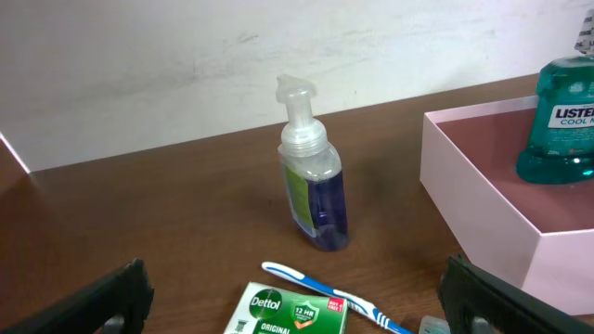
offset from gripper axis to the soap box located at x=275, y=311 = Left: 2 cm, then down: 13 cm.
L/R of the teal bottle located at x=555, y=160 w.r.t. gripper = Right.
end effector tip to the spray bottle located at x=310, y=159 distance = 17 cm.
the teal bottle located at x=555, y=160 z distance from camera = 32 cm.
